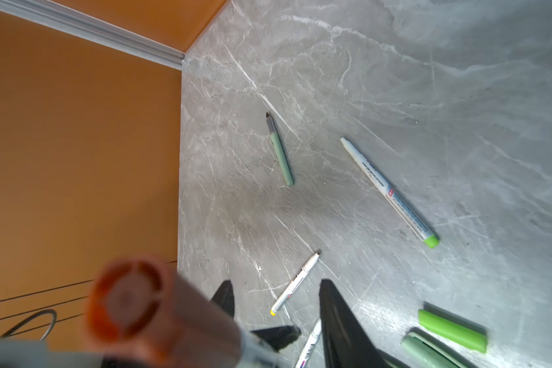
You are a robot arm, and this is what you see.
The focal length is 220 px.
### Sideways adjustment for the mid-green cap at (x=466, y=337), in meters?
right: 0.141

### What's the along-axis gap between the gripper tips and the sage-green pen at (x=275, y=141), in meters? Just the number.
0.249

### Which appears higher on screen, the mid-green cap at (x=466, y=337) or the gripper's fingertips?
the gripper's fingertips

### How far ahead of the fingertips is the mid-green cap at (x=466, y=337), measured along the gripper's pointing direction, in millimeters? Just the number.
33

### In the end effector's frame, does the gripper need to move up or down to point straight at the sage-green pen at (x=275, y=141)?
down

